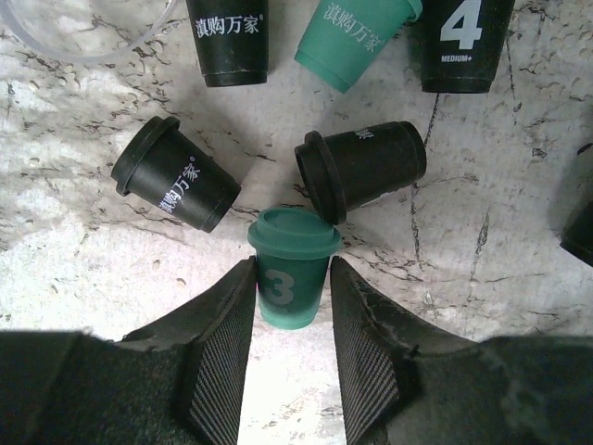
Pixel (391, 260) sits 16.3 cm from the camera.
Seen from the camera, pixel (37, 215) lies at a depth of 16.8 cm.
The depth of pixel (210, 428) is 7.4 cm.
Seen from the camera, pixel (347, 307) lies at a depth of 10.1 cm.
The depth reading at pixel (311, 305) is 14.4 cm.
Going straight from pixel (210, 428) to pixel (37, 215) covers 14.7 cm.
